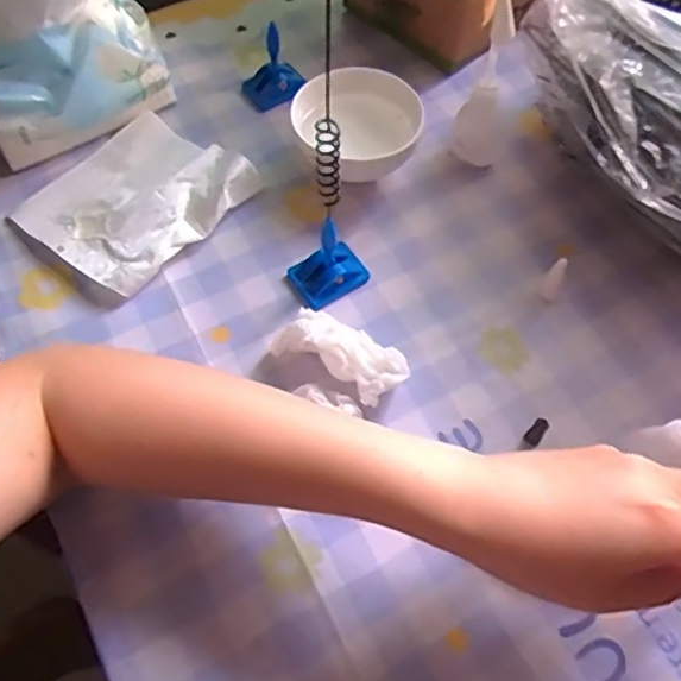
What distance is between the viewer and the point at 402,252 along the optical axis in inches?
17.77

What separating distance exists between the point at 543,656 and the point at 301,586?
0.403 feet

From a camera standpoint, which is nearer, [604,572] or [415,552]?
[604,572]

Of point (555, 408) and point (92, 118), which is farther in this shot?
point (92, 118)

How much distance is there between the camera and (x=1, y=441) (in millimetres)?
294

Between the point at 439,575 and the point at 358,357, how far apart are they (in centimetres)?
12.4

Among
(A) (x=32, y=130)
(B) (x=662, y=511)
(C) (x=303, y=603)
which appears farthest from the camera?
(A) (x=32, y=130)

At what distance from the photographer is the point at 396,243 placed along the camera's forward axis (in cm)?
45.5

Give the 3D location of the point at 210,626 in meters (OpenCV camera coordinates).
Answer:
(-0.064, 0.142, 0.347)

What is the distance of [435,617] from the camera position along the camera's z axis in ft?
1.141

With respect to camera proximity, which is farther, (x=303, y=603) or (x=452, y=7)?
(x=452, y=7)

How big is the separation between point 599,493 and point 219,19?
0.489 meters

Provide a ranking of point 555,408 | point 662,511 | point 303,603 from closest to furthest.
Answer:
point 662,511 → point 303,603 → point 555,408

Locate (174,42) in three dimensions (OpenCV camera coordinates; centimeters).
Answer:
(-13.8, -24.8, 55.3)

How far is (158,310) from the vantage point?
434 millimetres

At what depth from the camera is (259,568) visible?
0.360 metres

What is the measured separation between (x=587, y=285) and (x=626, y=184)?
0.088 meters

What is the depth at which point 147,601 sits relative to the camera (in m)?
0.350

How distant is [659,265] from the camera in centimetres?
45.0

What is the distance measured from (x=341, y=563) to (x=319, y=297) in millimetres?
160

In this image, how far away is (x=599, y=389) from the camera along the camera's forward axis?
1.333ft

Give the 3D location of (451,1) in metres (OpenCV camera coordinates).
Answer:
(0.082, -0.252, 0.491)

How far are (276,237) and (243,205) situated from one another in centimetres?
3.5
